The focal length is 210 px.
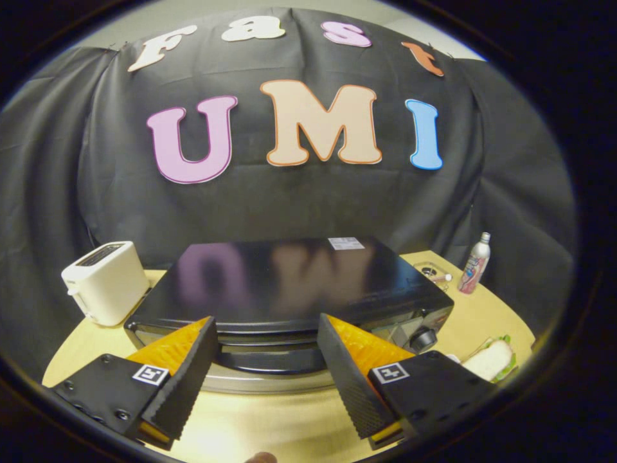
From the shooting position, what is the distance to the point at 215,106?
1.487 ft

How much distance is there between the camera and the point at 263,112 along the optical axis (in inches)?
19.42

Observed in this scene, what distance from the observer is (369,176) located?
2.096 ft

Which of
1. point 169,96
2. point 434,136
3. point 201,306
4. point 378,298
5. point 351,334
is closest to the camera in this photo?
point 351,334

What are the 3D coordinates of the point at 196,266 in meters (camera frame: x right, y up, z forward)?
(-0.139, -0.050, 0.235)

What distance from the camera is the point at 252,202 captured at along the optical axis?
584 millimetres

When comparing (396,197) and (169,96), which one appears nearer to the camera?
(169,96)

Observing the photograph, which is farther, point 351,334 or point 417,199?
point 417,199

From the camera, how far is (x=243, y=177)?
0.553 meters

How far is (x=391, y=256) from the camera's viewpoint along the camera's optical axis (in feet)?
0.919

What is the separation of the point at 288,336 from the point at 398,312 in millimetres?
98

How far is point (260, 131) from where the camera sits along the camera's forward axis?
1.685ft

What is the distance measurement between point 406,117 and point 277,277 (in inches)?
29.63

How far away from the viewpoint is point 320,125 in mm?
543

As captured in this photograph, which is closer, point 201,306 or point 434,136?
point 201,306

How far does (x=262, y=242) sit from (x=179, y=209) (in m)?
0.391

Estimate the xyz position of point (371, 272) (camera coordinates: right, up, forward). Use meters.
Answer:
(0.074, -0.054, 0.232)

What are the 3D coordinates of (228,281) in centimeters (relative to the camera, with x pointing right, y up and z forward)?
(-8.3, -6.1, 20.5)

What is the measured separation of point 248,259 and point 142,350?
0.646ft

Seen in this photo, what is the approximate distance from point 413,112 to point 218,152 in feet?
2.288

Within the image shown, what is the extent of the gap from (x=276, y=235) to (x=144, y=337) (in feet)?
1.728

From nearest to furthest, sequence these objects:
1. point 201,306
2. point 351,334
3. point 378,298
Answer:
point 351,334 → point 201,306 → point 378,298

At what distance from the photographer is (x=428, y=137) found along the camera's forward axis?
0.630 metres
